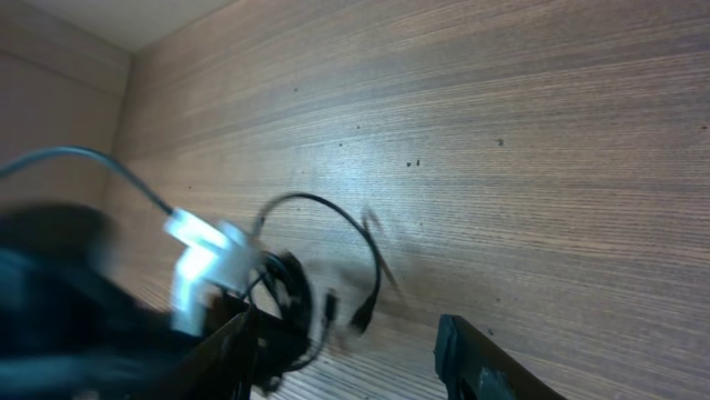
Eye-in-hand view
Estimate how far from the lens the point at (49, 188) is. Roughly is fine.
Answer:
About 76 cm.
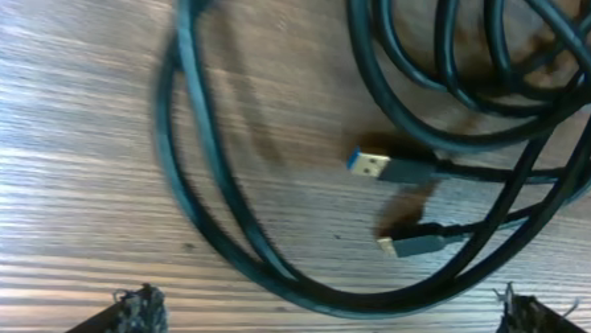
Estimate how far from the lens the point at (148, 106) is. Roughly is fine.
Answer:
About 13 cm.
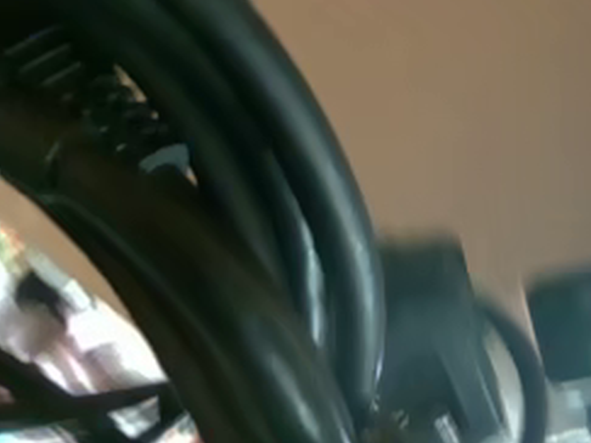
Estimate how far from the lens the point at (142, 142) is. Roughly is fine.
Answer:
About 8 cm.
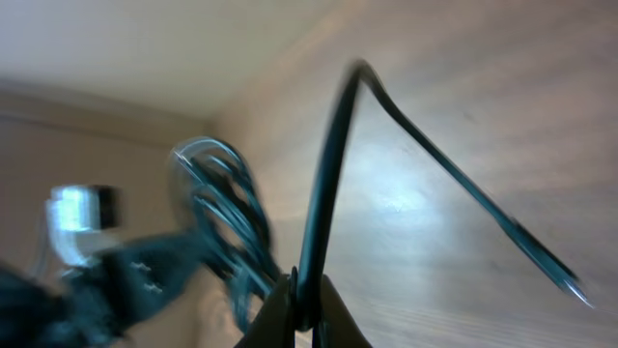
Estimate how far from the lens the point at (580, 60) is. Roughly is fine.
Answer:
About 29 cm.
